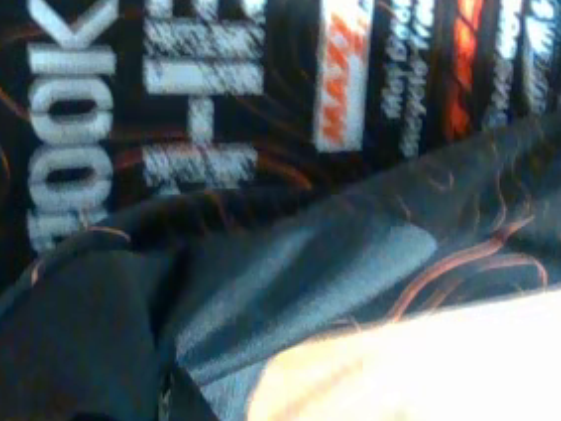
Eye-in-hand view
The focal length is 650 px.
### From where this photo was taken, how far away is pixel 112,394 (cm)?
8.3

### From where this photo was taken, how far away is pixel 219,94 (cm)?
25.3

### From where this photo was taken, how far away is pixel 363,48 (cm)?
29.5

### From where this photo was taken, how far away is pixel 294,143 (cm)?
28.2

